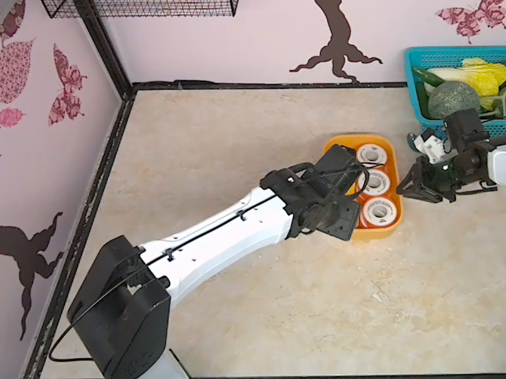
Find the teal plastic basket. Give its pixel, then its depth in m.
(418, 57), 1.183 m
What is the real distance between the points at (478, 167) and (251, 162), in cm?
55.2
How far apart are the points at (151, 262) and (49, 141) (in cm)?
63.7
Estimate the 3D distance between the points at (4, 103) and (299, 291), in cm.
64.1
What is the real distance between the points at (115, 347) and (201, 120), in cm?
78.2
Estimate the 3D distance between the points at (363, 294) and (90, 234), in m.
0.59
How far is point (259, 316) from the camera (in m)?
0.85
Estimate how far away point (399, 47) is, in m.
1.22
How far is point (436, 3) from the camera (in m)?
1.10
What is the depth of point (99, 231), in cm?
97.9
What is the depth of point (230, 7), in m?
0.88
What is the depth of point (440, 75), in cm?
114.9
